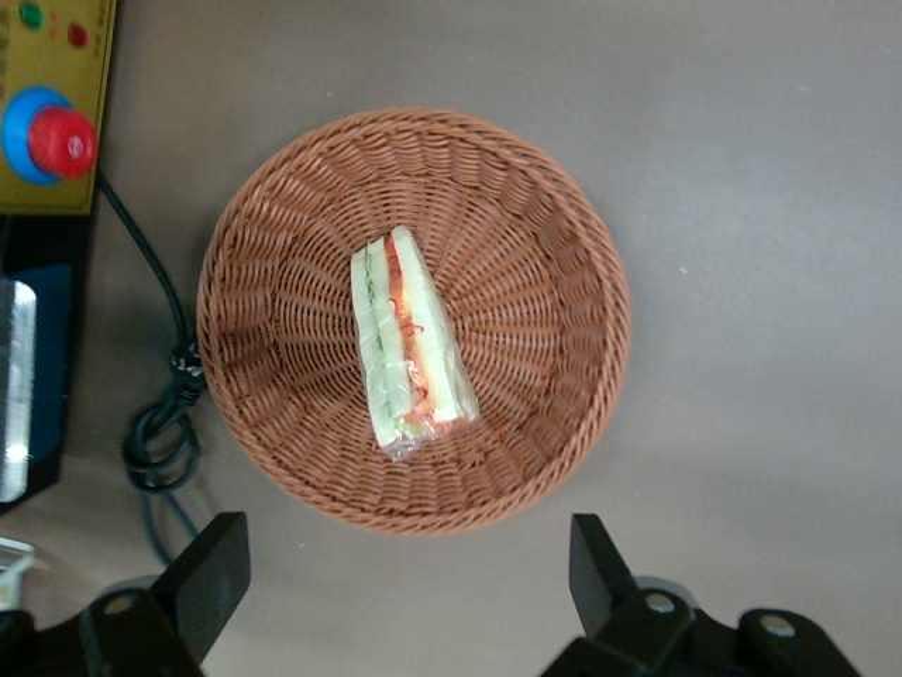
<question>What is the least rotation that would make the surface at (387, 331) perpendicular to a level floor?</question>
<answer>45 degrees</answer>
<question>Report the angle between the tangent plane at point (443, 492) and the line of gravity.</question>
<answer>30 degrees</answer>
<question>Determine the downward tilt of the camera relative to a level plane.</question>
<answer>77 degrees</answer>
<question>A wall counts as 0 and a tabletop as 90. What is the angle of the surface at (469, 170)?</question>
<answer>31 degrees</answer>
